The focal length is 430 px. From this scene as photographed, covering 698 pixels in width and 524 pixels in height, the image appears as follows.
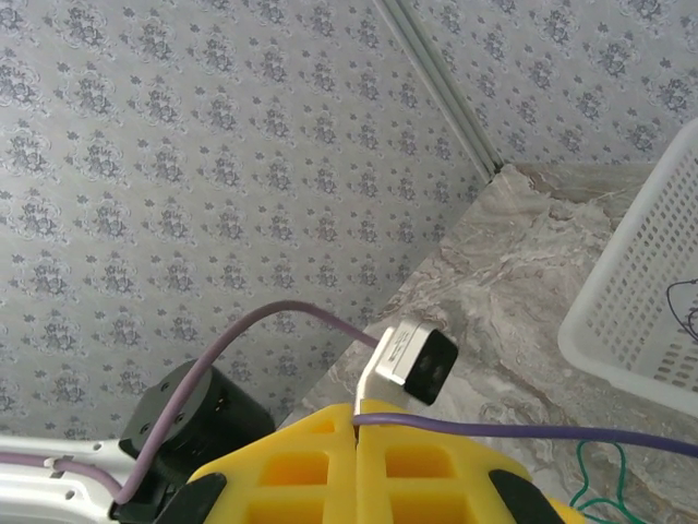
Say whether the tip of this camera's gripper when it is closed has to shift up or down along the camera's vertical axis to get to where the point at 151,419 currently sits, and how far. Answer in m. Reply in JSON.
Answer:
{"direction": "down", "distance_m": 0.055}

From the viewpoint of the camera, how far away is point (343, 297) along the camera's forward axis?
2.707ft

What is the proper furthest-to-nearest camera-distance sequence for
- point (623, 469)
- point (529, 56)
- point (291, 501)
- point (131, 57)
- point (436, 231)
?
point (436, 231) > point (529, 56) > point (131, 57) > point (623, 469) > point (291, 501)

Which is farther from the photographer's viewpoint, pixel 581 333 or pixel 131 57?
pixel 131 57

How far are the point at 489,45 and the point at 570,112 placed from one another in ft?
0.555

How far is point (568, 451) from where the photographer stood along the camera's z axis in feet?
1.402

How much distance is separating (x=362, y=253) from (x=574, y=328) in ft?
1.552

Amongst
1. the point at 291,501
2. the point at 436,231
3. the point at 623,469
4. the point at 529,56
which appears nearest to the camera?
the point at 291,501

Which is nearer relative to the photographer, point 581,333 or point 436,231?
point 581,333

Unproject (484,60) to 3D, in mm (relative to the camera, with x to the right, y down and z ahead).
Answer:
(226, -339, 711)

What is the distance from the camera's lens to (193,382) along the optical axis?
23.3 centimetres

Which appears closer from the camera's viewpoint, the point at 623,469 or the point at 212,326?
the point at 623,469

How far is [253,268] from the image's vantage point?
0.732m

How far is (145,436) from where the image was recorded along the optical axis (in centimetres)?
23.5

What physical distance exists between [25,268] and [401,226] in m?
0.620

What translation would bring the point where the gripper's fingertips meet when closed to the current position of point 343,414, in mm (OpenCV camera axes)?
(-3, -6, -9)

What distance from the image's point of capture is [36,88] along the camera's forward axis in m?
0.553

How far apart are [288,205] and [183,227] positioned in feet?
0.575

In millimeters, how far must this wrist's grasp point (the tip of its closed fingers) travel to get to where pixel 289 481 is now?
24

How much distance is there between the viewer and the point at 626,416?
1.363ft

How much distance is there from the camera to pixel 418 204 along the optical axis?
0.860m

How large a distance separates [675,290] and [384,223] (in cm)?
48.7

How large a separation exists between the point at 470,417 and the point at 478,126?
57.6cm

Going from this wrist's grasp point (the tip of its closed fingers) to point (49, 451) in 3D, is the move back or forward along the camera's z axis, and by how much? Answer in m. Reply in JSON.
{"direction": "forward", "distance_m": 0.220}

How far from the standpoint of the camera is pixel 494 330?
1.936 feet

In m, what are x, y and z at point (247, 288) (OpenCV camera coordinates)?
(-0.178, 0.045, 0.734)

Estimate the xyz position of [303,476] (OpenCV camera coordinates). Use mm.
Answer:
(-8, 37, 72)
